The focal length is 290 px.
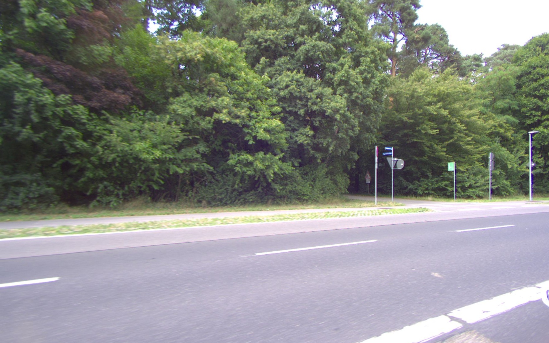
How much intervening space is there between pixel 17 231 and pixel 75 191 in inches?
273

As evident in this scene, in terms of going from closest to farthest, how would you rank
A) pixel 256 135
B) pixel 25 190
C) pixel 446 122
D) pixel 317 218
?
1. pixel 317 218
2. pixel 25 190
3. pixel 256 135
4. pixel 446 122

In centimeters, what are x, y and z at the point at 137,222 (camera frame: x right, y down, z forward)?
(-386, 139, 813)

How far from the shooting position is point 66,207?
11358 mm

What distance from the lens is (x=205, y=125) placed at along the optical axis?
510 inches

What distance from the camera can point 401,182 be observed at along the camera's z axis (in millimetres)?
26428

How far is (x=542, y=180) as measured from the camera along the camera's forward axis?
2984 cm

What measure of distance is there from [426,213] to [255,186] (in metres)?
8.82

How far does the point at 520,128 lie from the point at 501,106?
4966 mm

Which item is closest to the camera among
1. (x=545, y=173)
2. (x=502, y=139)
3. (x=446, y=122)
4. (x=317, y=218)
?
(x=317, y=218)

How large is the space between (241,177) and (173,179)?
3.44m

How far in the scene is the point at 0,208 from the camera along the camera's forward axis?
10.9 m

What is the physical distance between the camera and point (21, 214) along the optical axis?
962 centimetres

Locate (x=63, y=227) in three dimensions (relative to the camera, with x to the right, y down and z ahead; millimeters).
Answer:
(-5349, 1372, 7333)

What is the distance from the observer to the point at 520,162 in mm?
27015

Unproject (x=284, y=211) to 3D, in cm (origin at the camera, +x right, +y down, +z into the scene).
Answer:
(39, 150, 1134)

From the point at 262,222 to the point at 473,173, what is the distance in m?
23.5

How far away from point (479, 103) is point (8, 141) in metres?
35.7

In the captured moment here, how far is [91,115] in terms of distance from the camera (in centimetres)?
1104

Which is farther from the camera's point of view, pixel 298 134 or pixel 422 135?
pixel 422 135

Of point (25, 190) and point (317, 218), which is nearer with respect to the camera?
point (317, 218)

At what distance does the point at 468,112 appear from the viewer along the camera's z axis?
2504 cm

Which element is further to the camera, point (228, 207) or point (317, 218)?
point (228, 207)
